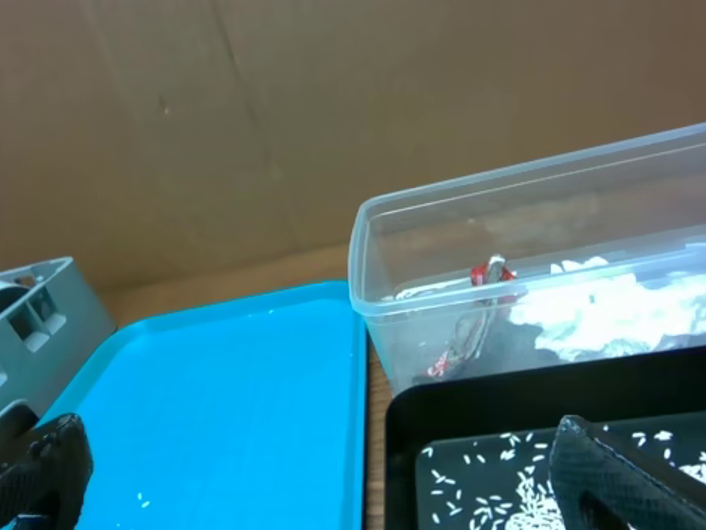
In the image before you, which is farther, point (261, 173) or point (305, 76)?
point (261, 173)

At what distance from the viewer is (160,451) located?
36.7 centimetres

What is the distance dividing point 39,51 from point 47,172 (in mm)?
153

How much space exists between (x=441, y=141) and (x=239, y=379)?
35.2cm

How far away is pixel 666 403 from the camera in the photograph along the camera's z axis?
28.9 centimetres

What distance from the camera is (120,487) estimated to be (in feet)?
1.12

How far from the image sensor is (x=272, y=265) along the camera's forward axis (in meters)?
0.64

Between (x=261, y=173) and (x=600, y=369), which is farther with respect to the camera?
(x=261, y=173)

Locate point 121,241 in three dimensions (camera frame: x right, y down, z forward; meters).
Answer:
(-0.326, -0.034, 0.658)

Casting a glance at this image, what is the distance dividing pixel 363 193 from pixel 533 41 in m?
0.24

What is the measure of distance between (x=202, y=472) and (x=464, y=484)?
18.1 centimetres

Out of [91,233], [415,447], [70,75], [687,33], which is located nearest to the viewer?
[415,447]

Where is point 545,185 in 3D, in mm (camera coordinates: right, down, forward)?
(165, -68, 428)

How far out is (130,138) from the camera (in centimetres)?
58.5

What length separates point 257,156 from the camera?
58.9cm

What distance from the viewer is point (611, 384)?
0.29 metres

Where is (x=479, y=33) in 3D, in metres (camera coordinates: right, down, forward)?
(0.132, -0.243, 0.517)

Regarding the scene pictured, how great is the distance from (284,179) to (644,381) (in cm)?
44.0

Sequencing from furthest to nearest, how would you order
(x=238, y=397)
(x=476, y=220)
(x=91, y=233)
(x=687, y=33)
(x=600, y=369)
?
(x=91, y=233)
(x=687, y=33)
(x=476, y=220)
(x=238, y=397)
(x=600, y=369)

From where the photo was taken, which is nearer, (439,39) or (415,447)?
(415,447)

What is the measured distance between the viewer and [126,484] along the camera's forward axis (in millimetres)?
343

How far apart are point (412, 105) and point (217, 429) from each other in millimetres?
399

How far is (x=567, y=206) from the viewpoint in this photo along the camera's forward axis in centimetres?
43.8
